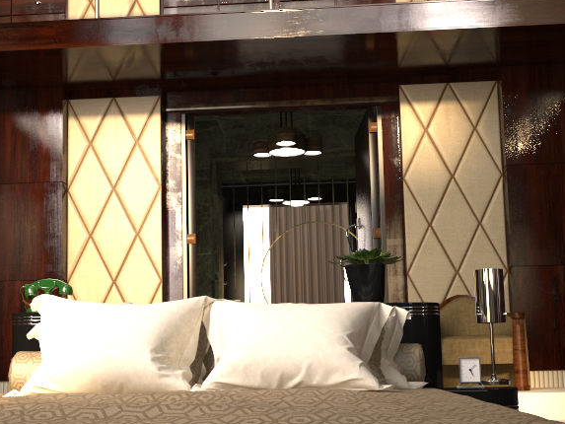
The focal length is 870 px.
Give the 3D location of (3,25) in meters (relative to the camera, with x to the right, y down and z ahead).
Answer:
(-1.56, -1.04, 4.88)

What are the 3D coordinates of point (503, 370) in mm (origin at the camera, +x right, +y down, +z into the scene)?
(1258, 903, 4988)

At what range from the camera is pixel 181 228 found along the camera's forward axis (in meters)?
5.54

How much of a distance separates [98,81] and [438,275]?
2.40 m

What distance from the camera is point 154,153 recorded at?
5491mm

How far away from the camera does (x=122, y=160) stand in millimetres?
5489

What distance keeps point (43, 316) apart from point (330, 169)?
5.03 meters

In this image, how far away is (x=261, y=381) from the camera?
229 cm

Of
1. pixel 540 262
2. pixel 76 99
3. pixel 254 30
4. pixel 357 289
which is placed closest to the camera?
pixel 357 289

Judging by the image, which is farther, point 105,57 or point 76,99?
point 76,99

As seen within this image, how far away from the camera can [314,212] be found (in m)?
7.32

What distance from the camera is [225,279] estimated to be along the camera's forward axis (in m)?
7.27

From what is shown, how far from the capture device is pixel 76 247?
5.41 m

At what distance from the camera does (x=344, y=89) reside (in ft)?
18.5

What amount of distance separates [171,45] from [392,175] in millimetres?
1621

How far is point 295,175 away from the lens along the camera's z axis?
738 cm

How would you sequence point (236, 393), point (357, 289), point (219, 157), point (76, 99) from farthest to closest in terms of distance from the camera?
point (219, 157) > point (76, 99) > point (357, 289) > point (236, 393)

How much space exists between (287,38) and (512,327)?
201 centimetres

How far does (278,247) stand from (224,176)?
0.76m

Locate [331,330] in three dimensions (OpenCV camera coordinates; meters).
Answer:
(0.13, 0.32, 2.33)

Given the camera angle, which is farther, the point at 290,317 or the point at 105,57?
the point at 105,57

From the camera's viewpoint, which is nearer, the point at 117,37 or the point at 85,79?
the point at 117,37

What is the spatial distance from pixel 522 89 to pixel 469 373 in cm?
297
